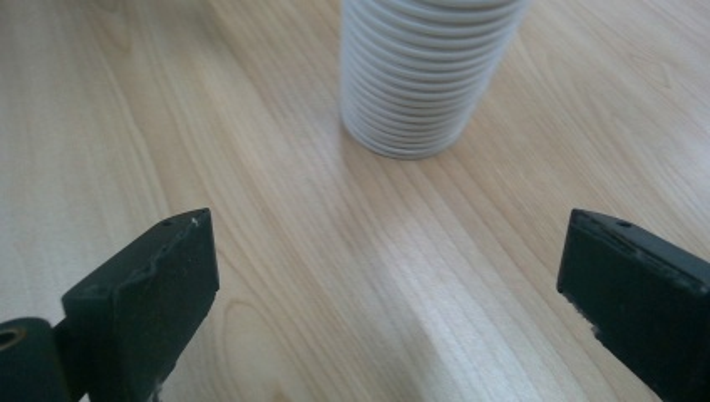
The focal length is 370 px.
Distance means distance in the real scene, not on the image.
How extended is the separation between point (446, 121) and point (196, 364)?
151 mm

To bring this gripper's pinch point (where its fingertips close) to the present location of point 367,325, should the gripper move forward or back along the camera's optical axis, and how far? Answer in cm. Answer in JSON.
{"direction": "forward", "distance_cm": 4.4}

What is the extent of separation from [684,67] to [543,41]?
89 mm

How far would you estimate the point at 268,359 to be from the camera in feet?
0.489

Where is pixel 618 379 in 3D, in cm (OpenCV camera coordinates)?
(11.1, 7.5, 15.1)

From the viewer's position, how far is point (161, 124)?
0.197 m

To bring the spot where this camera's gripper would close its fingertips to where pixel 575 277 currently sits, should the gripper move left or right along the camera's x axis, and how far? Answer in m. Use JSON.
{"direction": "right", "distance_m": 0.043}

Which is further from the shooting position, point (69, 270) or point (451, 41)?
point (69, 270)

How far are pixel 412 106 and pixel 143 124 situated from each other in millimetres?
145

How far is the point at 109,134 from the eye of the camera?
193 millimetres

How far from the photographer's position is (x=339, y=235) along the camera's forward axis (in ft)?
0.570

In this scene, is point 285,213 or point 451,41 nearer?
point 451,41

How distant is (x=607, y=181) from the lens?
19.3 centimetres

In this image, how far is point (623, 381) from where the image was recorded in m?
0.151

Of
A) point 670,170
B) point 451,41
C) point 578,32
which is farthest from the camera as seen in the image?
point 578,32

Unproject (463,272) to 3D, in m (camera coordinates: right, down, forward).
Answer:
(0.050, 0.033, 0.168)

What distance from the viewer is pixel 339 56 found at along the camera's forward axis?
0.736ft

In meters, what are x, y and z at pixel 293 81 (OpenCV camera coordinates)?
(-0.036, -0.070, 0.214)

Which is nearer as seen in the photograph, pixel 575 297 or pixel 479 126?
pixel 575 297

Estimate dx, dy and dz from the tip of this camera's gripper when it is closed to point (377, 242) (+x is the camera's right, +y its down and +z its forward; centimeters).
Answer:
(0.2, 1.3, 6.1)

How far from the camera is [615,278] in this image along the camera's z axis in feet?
0.242

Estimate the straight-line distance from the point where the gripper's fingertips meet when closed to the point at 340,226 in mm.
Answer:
65

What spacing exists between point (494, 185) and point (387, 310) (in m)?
0.086

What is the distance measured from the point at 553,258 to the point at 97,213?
0.719 ft

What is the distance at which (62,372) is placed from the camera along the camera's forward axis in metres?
0.052

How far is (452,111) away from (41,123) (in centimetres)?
21.6

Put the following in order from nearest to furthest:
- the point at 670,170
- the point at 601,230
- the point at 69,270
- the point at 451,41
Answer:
the point at 601,230 < the point at 451,41 < the point at 69,270 < the point at 670,170
